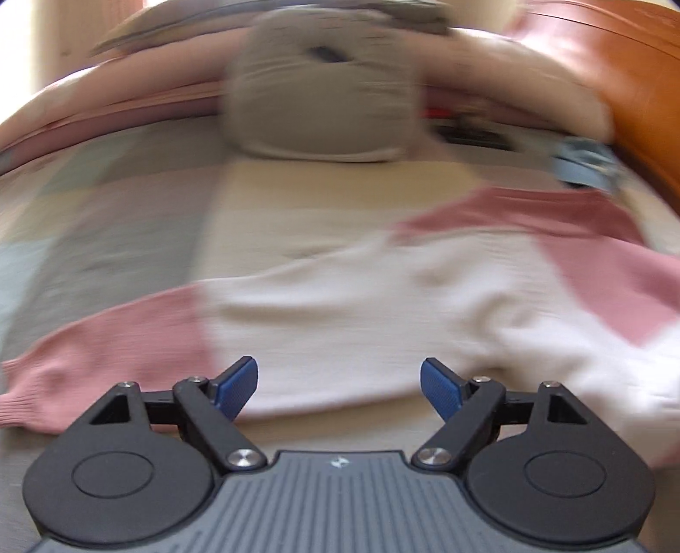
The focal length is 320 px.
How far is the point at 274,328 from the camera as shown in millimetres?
235

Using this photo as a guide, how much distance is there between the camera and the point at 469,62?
0.536 metres

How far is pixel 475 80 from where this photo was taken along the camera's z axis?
0.560 meters

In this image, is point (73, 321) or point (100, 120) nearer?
point (73, 321)

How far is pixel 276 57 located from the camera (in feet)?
1.357

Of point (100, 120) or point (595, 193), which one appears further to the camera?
point (100, 120)

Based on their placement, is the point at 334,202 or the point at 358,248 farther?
the point at 334,202

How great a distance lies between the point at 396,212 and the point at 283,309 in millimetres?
178

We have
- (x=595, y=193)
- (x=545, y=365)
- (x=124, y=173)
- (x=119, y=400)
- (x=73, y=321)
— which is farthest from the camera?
(x=124, y=173)

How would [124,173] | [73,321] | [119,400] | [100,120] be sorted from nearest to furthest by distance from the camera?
[119,400]
[73,321]
[124,173]
[100,120]

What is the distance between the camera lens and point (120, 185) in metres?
0.383

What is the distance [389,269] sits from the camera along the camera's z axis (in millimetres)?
276

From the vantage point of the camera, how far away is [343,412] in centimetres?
19.2

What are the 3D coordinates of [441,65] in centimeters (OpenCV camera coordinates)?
(20.4, -42.9, 53.3)

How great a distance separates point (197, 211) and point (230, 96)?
20.2cm

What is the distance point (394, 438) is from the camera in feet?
0.593

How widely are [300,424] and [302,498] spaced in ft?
0.477

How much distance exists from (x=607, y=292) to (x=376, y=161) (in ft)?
1.127

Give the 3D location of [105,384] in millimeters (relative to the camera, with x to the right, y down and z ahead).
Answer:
(-174, 78, 184)

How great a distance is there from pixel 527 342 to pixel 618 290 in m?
0.203

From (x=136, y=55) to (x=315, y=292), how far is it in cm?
69.9

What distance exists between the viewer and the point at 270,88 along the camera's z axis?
0.400 metres

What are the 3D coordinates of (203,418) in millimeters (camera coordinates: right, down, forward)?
(-35, 36, 73)
